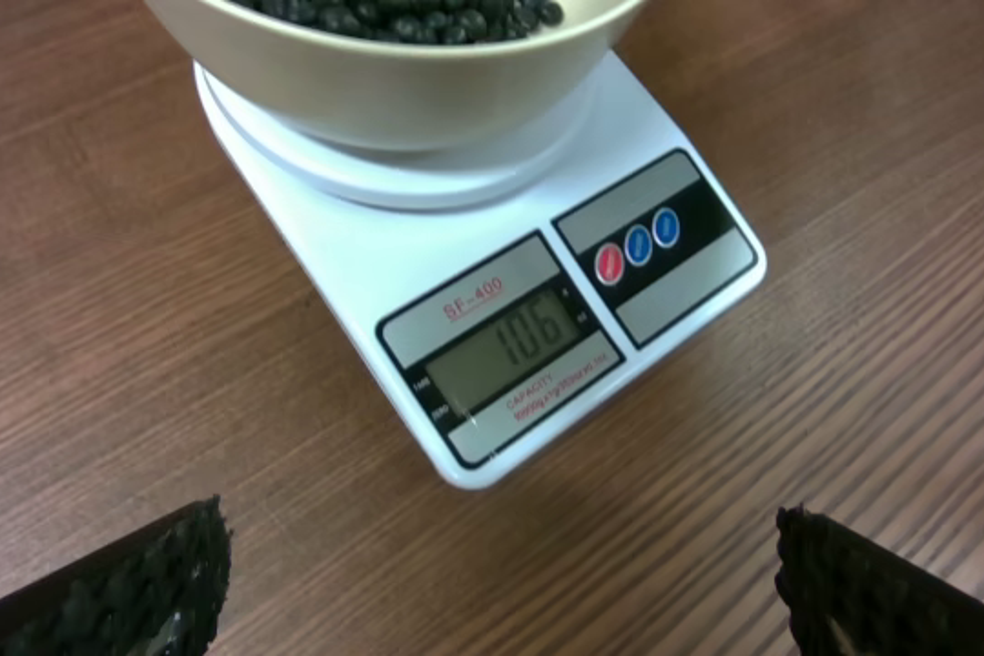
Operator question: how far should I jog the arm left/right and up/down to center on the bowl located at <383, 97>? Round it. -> Shift it 3 centimeters left and 6 centimeters up.
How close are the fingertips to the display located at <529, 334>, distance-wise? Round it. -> I'd put it at 11 centimeters.
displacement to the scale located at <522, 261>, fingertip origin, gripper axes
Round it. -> Head 0 centimeters right, 0 centimeters up and 12 centimeters forward.
